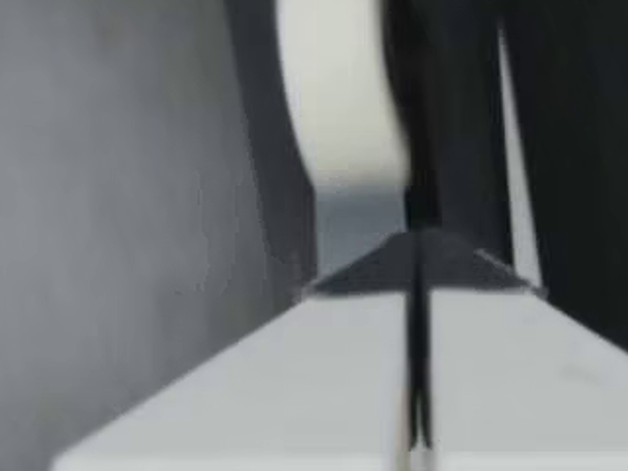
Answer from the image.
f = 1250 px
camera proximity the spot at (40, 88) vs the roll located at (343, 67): the roll located at (343, 67)
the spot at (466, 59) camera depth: 10.6 inches
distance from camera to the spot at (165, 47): 12.8 inches
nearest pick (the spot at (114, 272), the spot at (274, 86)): the spot at (274, 86)
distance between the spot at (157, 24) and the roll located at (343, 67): 3.5 inches
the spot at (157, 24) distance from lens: 12.8 inches
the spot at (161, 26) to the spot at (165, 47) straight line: 0.2 inches
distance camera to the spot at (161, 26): 12.8 inches
